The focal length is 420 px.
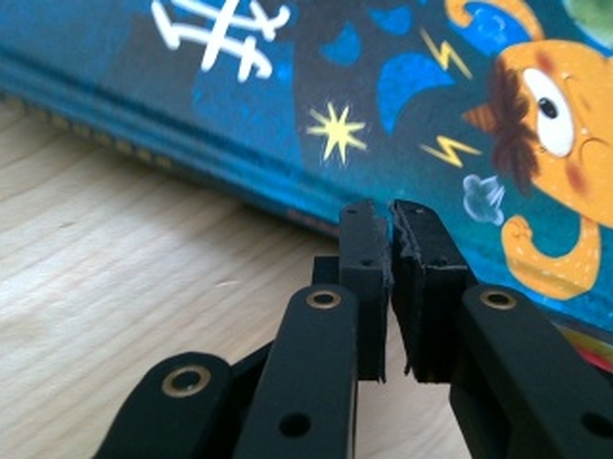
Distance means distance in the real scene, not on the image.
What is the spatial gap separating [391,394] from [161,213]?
86 millimetres

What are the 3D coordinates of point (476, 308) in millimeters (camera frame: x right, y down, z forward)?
(28, 13, 67)

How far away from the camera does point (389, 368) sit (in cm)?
12.5

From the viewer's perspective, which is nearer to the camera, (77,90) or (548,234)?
(77,90)

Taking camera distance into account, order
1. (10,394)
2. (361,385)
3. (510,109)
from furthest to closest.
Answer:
(510,109) → (361,385) → (10,394)

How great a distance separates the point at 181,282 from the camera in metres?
0.119

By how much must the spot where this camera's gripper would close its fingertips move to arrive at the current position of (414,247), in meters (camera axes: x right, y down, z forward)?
(0.002, -0.004, -0.031)

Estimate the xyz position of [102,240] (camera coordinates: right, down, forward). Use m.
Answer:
(-0.055, 0.003, 0.118)

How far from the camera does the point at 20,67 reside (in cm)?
10.3

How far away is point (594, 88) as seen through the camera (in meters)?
0.171

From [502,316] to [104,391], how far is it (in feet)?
0.310

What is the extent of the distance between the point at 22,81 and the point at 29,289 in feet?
0.167

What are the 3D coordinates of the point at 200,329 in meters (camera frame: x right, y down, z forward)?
(-0.028, 0.027, 0.116)

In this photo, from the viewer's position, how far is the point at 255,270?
125 millimetres

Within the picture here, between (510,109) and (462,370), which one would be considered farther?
(510,109)

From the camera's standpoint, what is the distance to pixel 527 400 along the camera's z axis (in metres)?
0.049

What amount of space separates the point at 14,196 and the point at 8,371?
0.045 meters

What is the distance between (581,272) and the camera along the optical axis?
14.0 cm

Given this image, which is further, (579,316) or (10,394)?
(579,316)

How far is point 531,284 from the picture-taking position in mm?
127

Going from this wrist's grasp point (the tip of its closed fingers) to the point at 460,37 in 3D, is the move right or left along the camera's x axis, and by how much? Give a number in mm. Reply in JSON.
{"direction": "right", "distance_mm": 42}

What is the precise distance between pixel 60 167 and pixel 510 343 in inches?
4.78

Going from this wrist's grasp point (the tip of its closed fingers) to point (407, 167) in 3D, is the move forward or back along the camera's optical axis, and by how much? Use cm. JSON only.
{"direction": "forward", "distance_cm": 1.8}

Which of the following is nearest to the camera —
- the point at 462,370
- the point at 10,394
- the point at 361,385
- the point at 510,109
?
the point at 462,370

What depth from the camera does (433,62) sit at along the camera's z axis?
15.3 centimetres

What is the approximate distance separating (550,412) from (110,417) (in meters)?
0.098

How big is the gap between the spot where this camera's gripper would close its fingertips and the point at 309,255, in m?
0.026
